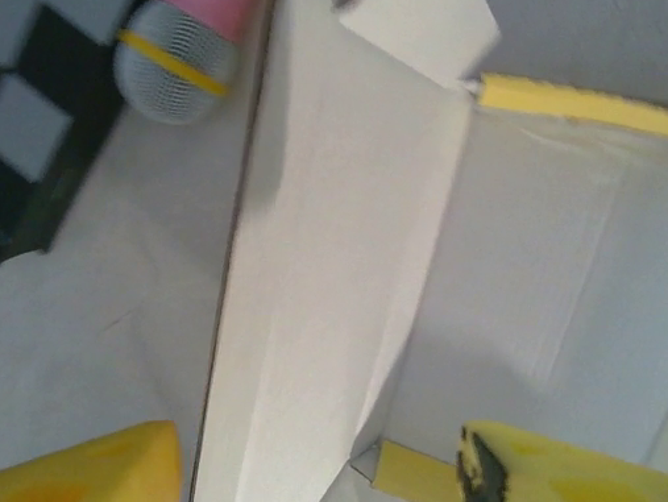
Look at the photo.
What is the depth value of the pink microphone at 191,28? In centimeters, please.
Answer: 22.1 cm.
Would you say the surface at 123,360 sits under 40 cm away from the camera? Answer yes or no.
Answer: Yes.
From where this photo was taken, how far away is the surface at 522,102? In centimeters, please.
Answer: 21.6 cm.
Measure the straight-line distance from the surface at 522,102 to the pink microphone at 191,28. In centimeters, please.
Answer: 14.3 cm.
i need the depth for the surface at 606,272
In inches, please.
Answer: 9.9 in.
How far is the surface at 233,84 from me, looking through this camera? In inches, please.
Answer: 10.5 in.
